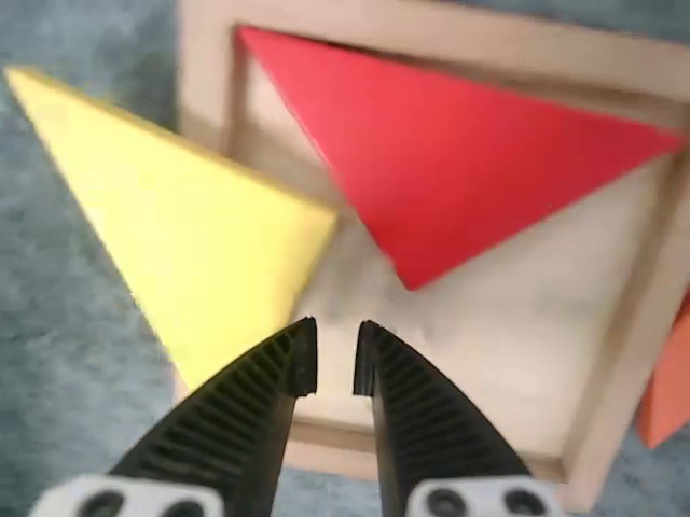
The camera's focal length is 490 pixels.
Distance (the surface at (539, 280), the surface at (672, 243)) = 3.1 centimetres.
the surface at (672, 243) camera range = 11.7 centimetres.
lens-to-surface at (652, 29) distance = 10.9 centimetres.
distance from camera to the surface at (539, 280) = 12.7 centimetres.
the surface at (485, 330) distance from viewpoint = 13.2 centimetres.
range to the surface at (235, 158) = 12.0 centimetres.
